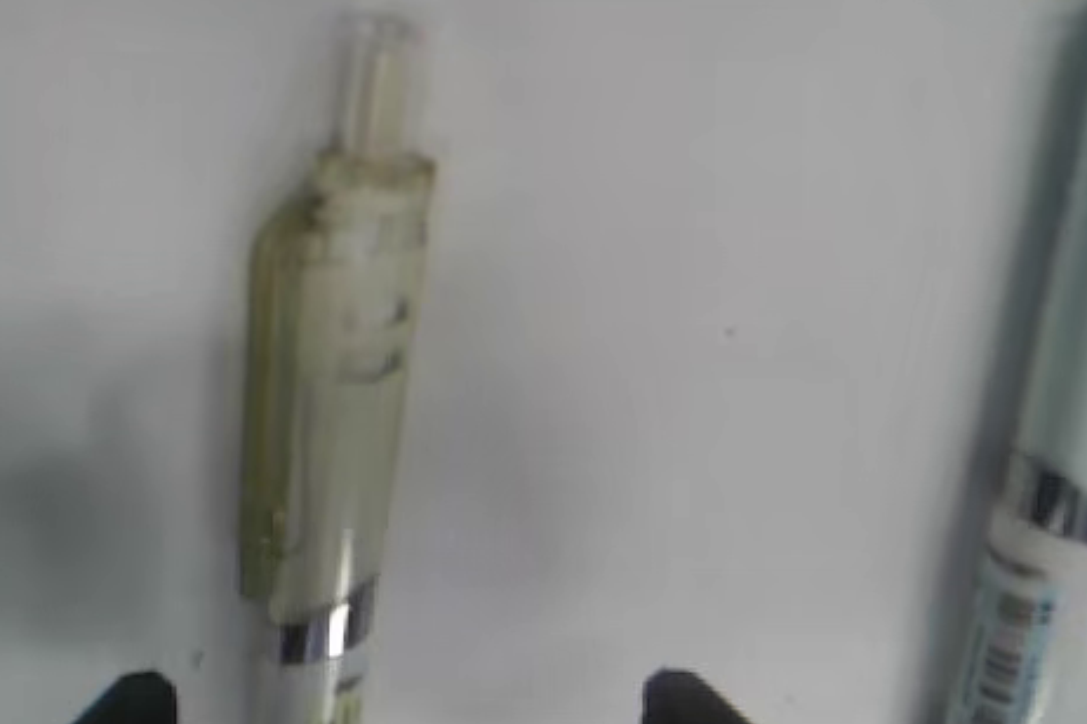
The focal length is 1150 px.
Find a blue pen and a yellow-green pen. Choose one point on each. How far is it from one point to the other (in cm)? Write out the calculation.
Blue pen: pixel (1057, 541), depth: about 12.2 cm
Yellow-green pen: pixel (330, 471), depth: about 11.2 cm
Difference across the image: about 7.6 cm
Depth difference = 12.2 - 11.2 = 1.0 cm
Total distance = sqrt(difference across the image^2 + depth difference^2) = sqrt(7.6^2 + 1.0^2) = 7.7 cm
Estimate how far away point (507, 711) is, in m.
0.14
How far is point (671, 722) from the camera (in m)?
0.11
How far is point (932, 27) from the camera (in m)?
0.11
